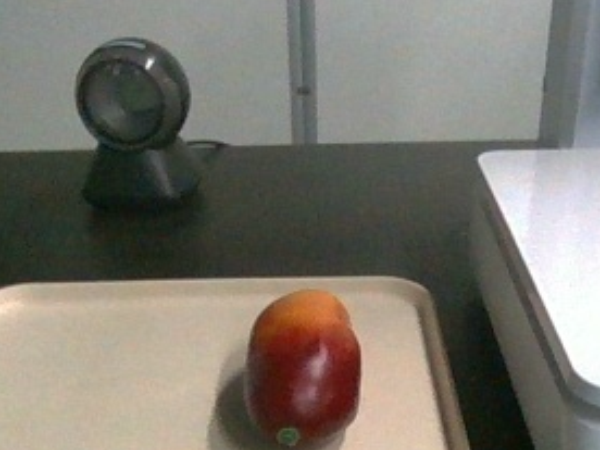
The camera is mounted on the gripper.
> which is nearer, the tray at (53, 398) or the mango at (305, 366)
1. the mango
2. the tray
1
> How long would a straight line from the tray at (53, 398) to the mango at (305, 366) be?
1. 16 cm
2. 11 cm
1
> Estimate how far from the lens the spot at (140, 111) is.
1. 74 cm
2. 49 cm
1
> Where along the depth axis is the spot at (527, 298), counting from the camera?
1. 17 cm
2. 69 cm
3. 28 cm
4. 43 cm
4
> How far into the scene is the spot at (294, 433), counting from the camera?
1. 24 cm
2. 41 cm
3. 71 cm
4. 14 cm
2
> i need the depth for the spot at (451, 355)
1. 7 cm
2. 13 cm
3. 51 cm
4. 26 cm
3
